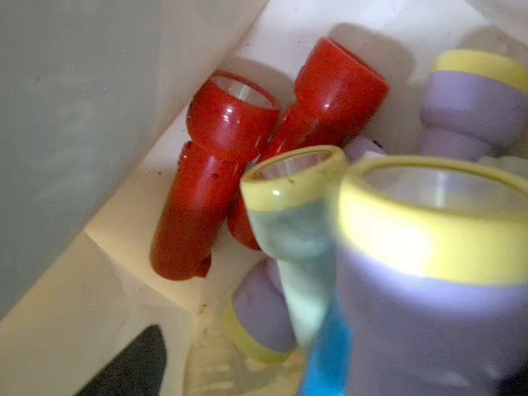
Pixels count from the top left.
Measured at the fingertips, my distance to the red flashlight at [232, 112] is 11.2 centimeters.
